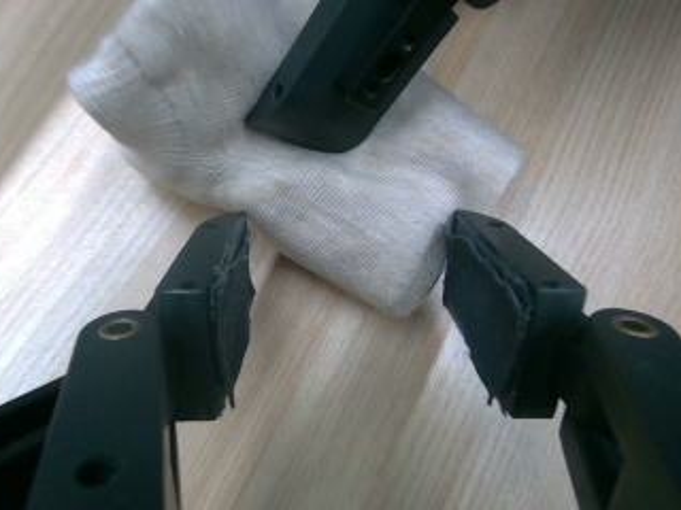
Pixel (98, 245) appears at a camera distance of 11.3 cm.
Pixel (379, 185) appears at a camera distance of 9.4 cm.
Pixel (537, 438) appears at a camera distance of 11.1 cm.
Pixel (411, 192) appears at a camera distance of 9.5 cm.
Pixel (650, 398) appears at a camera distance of 4.9 cm.
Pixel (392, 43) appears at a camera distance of 8.1 cm.
